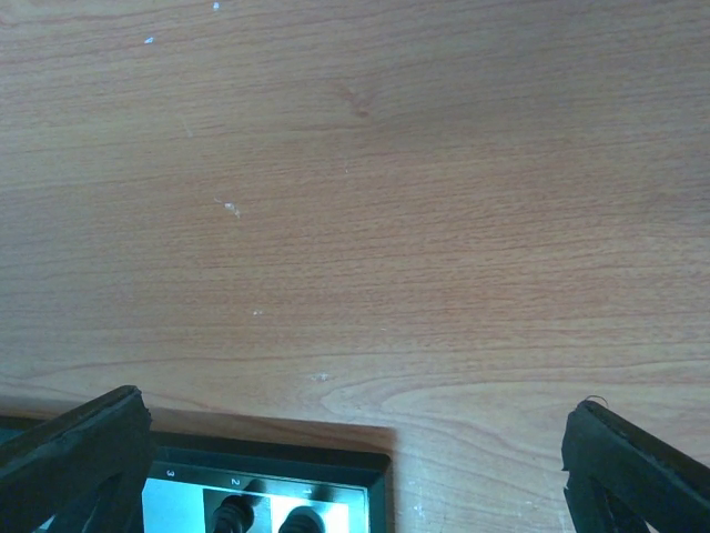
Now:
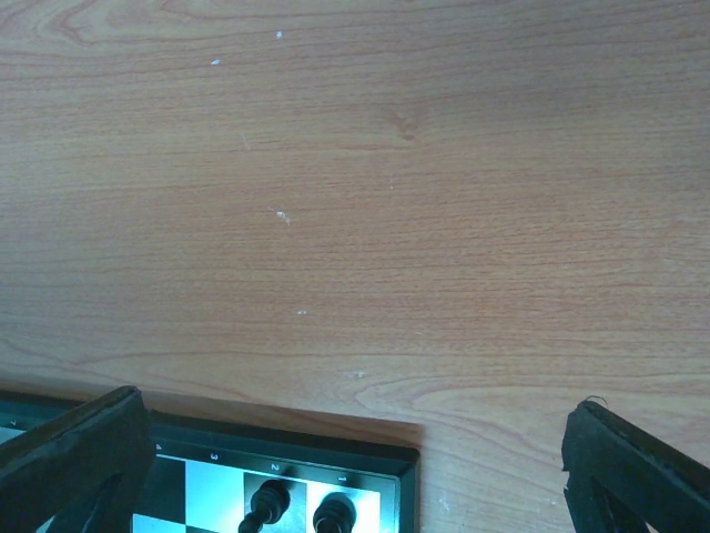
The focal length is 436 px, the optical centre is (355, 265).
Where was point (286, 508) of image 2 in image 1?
[250, 525]
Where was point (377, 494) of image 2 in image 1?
[346, 507]
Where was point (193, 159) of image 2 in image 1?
[132, 150]
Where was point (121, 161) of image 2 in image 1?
[55, 156]
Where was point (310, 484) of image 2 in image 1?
[274, 499]
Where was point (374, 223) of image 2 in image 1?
[330, 211]
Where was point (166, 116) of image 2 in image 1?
[100, 103]
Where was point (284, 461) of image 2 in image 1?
[246, 475]
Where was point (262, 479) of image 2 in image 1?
[223, 495]
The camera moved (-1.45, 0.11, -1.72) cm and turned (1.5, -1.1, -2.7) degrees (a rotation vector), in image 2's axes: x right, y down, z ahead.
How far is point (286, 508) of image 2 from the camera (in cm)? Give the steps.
Match in image 1: (250, 525)
Lens distortion: small
Without the rotation = (250, 525) rotated by (-1.5, 1.1, 2.7) degrees = (245, 534)
Shift in x = 245 - 286 = -41 px
Pixels from centre = 245 - 355 = -110 px
Depth = (focal length * move right - pixels from centre * move ahead) / shift = (436 * (-1.45) - (-110) * (-1.72)) / (-41) = (-632.2 - 189.2) / (-41) = -821.4 / (-41) = 20.0 cm
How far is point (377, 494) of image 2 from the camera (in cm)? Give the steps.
Match in image 1: (346, 507)
Lens distortion: small
Without the rotation = (346, 507) rotated by (-1.5, 1.1, 2.7) degrees = (342, 522)
Shift in x = 342 - 377 = -35 px
Pixels from centre = 342 - 355 = -13 px
Depth = (focal length * move right - pixels from centre * move ahead) / shift = (436 * (-1.45) - (-13) * (-1.72)) / (-35) = (-632.2 - 22.36) / (-35) = -654.56 / (-35) = 18.7 cm
